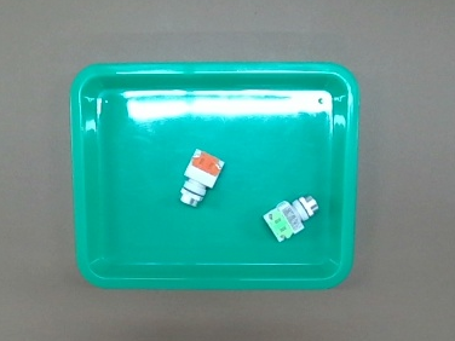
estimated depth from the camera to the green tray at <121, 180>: 22.8 inches
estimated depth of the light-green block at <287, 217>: 21.6 inches
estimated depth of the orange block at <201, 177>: 21.3 inches
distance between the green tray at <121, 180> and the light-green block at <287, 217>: 8.1 inches
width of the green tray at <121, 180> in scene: 13.0 inches
